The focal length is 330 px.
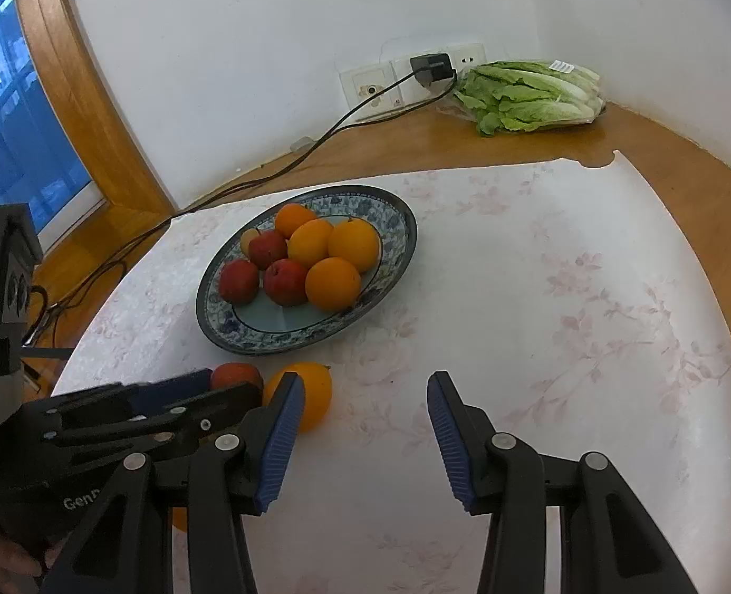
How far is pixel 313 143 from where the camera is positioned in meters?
0.457

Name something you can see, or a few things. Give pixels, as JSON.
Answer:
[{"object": "orange", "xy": [309, 391]}]

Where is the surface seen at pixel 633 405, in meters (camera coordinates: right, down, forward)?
(0.127, 0.051, 0.110)

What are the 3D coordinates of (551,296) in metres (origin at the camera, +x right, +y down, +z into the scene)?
(0.107, 0.000, 0.166)

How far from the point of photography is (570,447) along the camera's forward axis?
112 millimetres

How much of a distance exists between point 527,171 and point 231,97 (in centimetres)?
41.5

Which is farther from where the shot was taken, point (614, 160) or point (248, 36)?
point (248, 36)

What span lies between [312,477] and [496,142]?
14.35 inches

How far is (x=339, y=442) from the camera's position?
149 millimetres

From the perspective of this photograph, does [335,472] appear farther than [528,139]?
No

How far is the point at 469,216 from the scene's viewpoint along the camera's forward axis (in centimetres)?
23.6

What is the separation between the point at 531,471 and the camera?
63mm

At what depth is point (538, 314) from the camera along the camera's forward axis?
0.162m

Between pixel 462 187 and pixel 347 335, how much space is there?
16.8 cm

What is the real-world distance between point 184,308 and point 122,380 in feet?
0.297

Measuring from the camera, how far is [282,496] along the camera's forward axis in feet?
0.444

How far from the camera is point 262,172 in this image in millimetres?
451

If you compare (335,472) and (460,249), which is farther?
(460,249)
